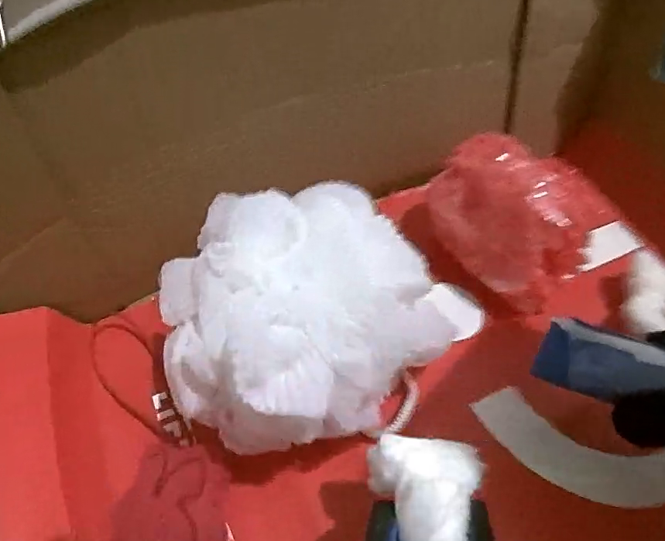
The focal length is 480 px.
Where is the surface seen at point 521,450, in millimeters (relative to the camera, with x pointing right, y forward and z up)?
(65, 146, -61)

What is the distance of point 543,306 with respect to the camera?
18.6 centimetres

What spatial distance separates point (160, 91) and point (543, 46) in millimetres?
175

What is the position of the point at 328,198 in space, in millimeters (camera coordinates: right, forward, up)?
(-2, 149, 23)

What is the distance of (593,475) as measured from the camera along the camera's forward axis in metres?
0.136

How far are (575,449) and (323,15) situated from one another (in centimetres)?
18.8

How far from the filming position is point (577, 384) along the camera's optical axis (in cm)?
12.9

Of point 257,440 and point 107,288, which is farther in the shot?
point 107,288

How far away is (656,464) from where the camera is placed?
134mm

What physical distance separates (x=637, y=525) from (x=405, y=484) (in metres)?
0.095

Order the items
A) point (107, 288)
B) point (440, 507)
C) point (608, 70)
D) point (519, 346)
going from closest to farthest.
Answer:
point (440, 507) < point (519, 346) < point (107, 288) < point (608, 70)

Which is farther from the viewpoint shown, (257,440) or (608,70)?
(608,70)

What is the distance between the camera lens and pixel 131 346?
0.656ft

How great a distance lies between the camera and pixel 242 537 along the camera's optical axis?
0.457ft

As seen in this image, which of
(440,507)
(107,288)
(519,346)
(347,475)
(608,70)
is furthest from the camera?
(608,70)

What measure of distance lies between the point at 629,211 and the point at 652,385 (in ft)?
0.495

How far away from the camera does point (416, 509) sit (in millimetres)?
98

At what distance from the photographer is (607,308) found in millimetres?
187

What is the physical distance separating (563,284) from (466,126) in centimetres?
9.4

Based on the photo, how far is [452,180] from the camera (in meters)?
0.191

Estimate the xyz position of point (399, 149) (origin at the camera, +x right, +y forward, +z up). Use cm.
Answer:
(3.0, 22.5, 5.9)

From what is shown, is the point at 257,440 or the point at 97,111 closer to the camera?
the point at 257,440

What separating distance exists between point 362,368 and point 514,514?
73 mm
